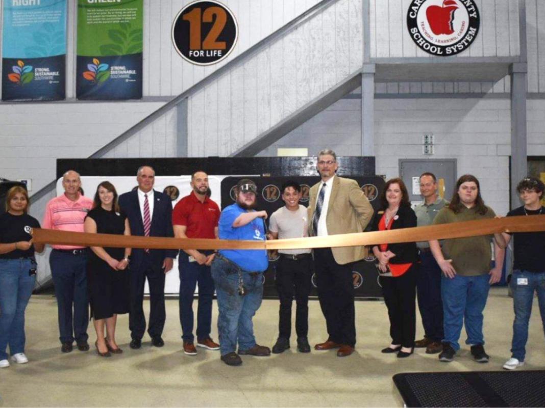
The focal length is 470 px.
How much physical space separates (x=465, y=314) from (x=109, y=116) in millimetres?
7454

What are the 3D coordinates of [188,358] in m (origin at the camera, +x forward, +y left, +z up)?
(4.10, 0.73, -1.34)

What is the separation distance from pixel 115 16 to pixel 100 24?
328 mm

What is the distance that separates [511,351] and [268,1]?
7.43 m

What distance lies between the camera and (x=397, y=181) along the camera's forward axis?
4097 millimetres

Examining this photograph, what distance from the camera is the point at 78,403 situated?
313 centimetres

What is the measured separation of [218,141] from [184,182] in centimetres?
76

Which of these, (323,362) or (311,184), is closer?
(323,362)

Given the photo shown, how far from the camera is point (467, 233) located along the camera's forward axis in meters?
3.44

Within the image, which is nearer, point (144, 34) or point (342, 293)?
point (342, 293)

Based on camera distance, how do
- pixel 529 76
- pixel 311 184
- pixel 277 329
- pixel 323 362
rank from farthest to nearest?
pixel 529 76, pixel 311 184, pixel 277 329, pixel 323 362

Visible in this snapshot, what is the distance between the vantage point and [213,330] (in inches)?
200

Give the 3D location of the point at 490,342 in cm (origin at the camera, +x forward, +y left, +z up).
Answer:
(452, -211, -134)

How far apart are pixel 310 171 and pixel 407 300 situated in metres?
3.13

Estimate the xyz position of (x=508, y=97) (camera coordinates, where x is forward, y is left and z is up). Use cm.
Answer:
(854, -432, 196)

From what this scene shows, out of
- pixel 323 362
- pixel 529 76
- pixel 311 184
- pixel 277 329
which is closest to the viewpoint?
pixel 323 362

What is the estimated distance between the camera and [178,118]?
22.5ft

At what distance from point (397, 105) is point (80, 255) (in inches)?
250

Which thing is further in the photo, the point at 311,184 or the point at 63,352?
the point at 311,184

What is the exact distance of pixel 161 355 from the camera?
4.17m

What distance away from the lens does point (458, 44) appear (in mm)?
7098

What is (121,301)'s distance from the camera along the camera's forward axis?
166 inches

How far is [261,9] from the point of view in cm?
894
